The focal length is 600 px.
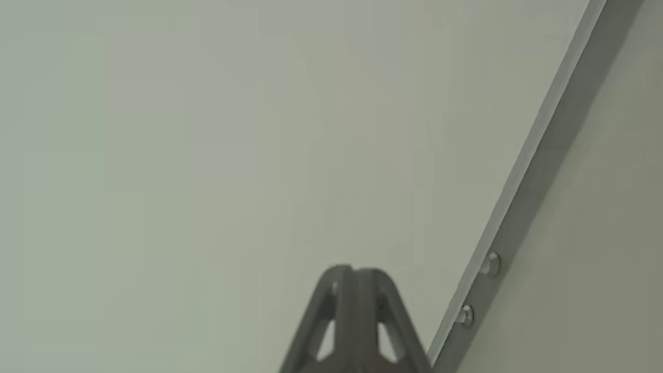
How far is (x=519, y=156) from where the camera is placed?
2.391ft

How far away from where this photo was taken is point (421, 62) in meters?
0.660

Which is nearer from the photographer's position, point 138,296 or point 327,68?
point 327,68

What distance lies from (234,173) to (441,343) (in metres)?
0.417

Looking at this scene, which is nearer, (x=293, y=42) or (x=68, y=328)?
(x=293, y=42)

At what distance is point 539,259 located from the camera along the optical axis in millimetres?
778

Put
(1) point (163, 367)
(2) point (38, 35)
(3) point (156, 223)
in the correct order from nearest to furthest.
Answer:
(2) point (38, 35) → (3) point (156, 223) → (1) point (163, 367)

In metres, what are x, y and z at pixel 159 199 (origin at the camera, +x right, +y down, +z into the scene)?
(-0.202, 0.016, 0.701)

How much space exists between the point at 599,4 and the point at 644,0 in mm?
84

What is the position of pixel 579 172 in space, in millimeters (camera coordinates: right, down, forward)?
(310, -17, 738)

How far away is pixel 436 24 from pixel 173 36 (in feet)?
0.899

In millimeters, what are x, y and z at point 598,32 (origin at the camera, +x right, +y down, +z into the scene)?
(296, -171, 667)

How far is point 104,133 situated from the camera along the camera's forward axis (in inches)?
25.75

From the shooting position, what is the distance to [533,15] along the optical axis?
647 millimetres

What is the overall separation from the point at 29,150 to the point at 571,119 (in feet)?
2.154

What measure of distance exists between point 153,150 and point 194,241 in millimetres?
128

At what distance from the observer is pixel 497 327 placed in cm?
83.9

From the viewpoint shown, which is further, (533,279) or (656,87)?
(533,279)

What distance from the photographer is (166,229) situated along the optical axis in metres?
0.720

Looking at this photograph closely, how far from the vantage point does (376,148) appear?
0.702m

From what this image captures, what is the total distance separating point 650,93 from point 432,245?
0.307 meters

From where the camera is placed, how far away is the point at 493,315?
2.815 ft

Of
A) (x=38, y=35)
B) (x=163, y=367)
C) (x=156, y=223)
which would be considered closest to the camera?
(x=38, y=35)
